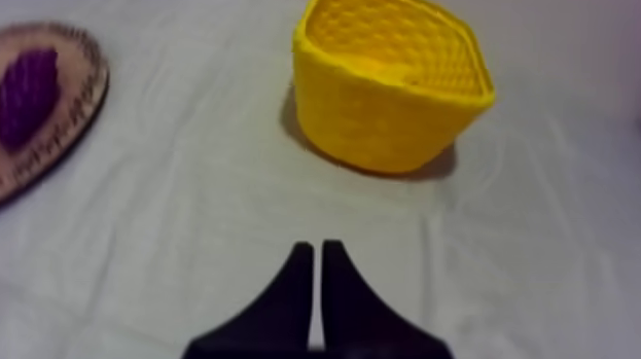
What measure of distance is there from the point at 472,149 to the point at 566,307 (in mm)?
203

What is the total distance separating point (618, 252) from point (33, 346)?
1.881 ft

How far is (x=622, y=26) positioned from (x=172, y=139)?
0.74 meters

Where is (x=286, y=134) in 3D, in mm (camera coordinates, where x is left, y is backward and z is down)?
(32, -376, -43)

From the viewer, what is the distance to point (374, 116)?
0.31 m

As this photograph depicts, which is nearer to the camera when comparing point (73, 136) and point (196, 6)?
point (73, 136)

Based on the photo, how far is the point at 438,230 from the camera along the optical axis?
34.0cm

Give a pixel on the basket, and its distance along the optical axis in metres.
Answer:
(388, 110), 0.299 metres

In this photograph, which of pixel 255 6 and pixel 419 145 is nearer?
pixel 419 145

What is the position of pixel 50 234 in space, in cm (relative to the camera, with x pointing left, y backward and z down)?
(20.7, -25.4, 4.1)

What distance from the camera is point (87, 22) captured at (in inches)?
17.15

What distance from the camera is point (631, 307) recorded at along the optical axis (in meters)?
0.32

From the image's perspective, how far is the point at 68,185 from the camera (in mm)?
284

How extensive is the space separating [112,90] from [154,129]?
0.261 ft

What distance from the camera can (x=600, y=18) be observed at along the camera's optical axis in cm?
53.2

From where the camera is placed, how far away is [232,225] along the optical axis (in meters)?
0.30

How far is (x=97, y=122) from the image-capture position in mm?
333

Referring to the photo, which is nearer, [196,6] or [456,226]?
[456,226]
